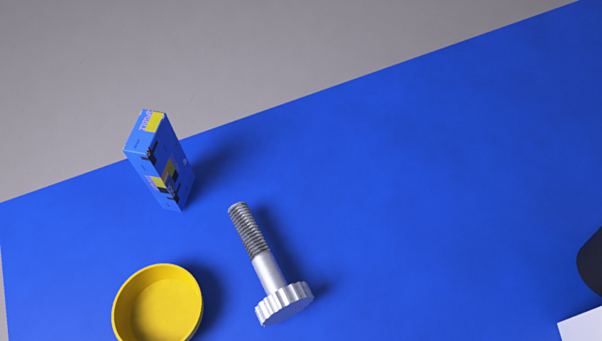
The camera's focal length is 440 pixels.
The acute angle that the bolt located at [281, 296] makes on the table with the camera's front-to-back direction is 26 deg.
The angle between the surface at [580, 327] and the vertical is 0 deg.
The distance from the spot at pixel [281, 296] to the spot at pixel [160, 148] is 6 inches.
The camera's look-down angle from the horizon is 60 deg.
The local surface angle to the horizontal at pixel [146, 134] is 0 deg.
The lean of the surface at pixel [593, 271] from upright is 8 deg.
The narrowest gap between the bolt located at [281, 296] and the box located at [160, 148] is 2 inches.
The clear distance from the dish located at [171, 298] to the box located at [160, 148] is 2 inches.
